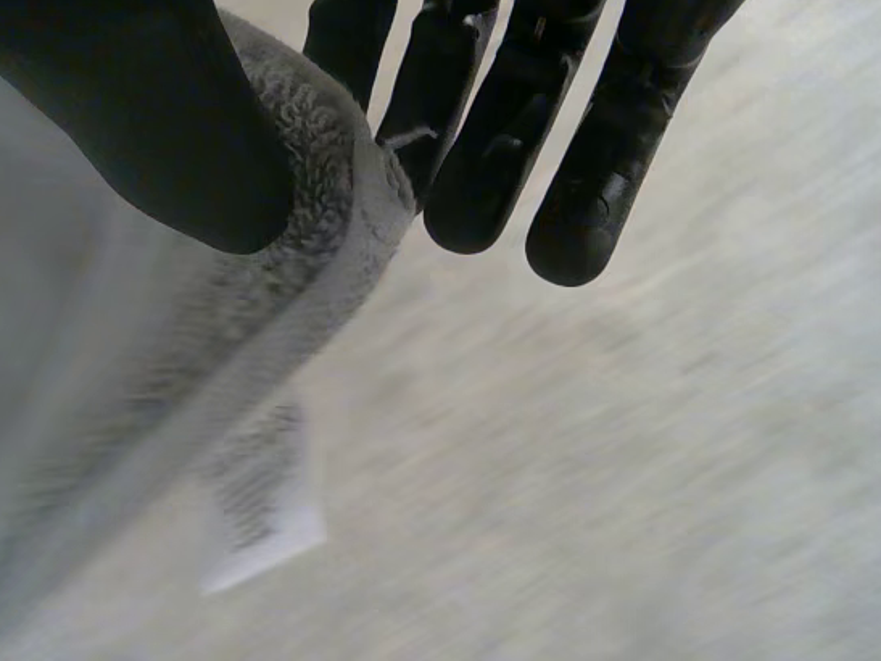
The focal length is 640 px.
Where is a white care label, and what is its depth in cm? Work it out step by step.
Location: (258, 474)
Opposite edges: (206, 498), (313, 480)
Size in the image = √((313 − 206)² + (498 − 480)²) = 109 px
True size ≈ 9.1 cm
Depth = focal length × true size ÷ size in the image = 640 × 9.1 ÷ 109 = 53.4 cm
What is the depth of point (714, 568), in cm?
48.7
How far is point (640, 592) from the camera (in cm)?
48.5
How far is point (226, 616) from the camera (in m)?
0.498
